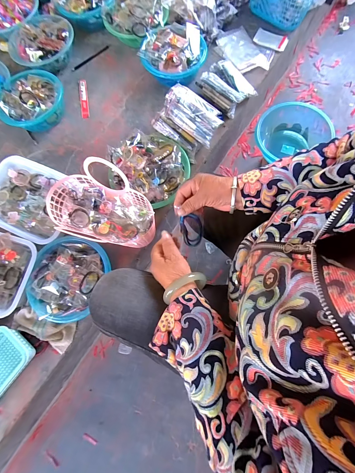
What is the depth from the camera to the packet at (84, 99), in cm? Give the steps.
Opposite edges: (81, 79), (86, 118)
Real span parallel to the image plane ≈ 14.6 cm
Apparent span = √((86 - 81)² + (118 - 79)²) = 39 px
Focal length ≈ 230 px
Distance = focal length × real span / apparent span = 230 × 14.6 / 39 = 86.1 cm
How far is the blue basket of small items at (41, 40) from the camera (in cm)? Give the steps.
Opposite edges: (7, 43), (73, 43)
Real span parallel to the image plane ≈ 24.8 cm
Apparent span = 73 - 7 = 66 px
Distance = focal length × real span / apparent span = 230 × 24.8 / 66 = 86.4 cm
